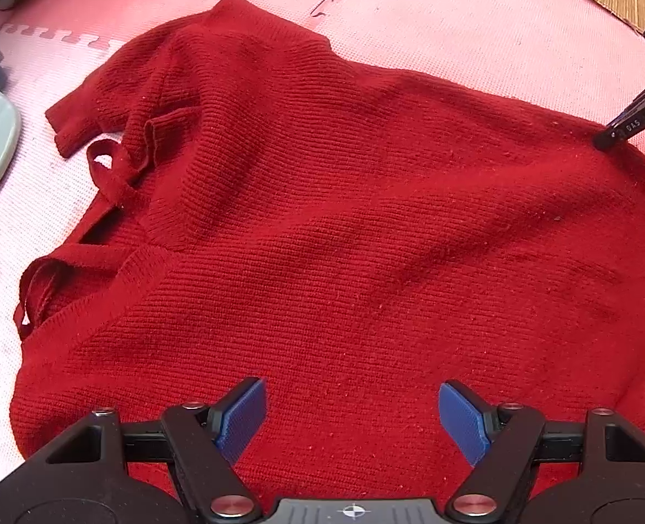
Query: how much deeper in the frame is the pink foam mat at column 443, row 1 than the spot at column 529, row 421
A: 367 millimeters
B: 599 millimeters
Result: A
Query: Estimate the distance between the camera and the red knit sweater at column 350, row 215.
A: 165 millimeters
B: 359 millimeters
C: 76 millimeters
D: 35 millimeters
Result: B
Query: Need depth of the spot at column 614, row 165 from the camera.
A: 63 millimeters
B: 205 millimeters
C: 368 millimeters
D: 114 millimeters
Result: C
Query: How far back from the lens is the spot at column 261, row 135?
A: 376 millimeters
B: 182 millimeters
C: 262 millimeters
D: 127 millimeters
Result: A
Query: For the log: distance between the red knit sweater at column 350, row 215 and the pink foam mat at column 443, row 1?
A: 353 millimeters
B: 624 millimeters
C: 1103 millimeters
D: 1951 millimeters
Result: A
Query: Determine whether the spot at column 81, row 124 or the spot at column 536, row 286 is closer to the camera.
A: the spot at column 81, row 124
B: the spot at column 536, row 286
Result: B
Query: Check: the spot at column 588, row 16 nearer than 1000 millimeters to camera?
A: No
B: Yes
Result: B
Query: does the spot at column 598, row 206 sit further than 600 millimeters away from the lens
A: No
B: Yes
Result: A
